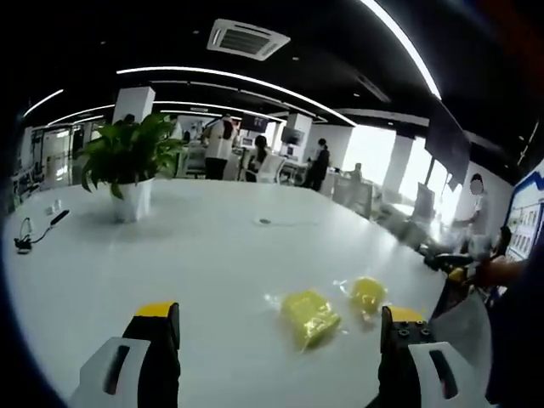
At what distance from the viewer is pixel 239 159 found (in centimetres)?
313.9

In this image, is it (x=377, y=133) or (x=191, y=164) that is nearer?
(x=191, y=164)

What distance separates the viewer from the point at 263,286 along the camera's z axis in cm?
32.3

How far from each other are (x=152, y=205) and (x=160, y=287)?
0.359 meters

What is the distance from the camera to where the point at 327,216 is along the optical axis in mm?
832

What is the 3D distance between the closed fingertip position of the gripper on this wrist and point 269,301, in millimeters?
189

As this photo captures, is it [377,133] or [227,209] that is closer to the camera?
[227,209]

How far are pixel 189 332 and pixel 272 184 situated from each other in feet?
3.454

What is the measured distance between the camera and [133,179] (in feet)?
1.224

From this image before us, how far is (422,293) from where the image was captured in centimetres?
39.1

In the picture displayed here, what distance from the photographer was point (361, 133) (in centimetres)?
439.5

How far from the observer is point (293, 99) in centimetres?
429.6

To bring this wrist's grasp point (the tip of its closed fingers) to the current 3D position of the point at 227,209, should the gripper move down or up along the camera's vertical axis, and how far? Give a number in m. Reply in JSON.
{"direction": "up", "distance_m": 0.090}

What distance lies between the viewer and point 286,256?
1.414 feet

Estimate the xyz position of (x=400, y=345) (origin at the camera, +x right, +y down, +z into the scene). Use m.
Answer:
(0.054, 0.056, 0.053)

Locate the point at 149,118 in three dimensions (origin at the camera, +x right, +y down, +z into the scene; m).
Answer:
(-0.368, -0.287, 0.339)

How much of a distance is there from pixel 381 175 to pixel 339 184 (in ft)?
11.043

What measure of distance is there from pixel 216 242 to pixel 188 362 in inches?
11.32

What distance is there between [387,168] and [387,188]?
0.518 metres

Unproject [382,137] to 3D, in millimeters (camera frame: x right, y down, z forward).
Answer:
(2719, -2257, 3911)

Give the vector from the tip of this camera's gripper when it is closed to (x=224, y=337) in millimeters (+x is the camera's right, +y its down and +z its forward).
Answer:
(-76, 111, 81)

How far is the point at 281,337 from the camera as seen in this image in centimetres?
23.0

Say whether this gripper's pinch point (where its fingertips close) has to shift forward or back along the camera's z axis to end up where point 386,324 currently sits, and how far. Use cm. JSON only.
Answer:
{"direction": "back", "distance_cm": 4.6}

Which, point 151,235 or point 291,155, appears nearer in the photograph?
point 151,235

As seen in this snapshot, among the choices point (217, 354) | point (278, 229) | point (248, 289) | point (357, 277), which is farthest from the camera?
point (278, 229)

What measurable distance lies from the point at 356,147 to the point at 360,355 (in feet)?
17.547

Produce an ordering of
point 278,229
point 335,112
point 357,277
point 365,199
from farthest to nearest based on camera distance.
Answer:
point 335,112
point 365,199
point 278,229
point 357,277
